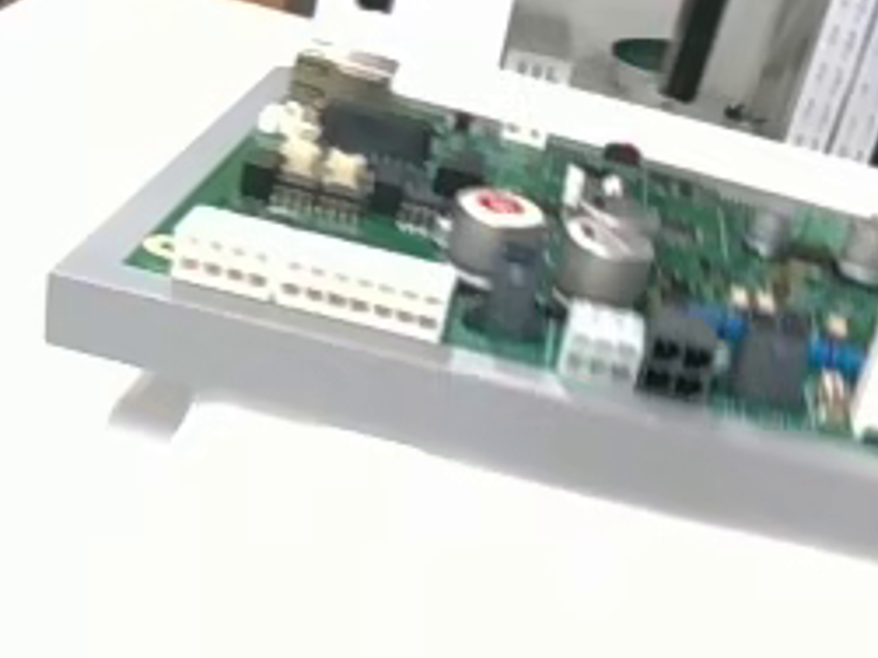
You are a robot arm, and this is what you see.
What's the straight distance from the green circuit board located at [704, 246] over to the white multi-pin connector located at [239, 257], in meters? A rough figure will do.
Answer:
0.13m
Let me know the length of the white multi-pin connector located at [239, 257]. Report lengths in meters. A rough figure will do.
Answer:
0.05m
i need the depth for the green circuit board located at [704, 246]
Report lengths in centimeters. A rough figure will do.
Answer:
35cm
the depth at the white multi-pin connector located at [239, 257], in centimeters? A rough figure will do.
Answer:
26cm
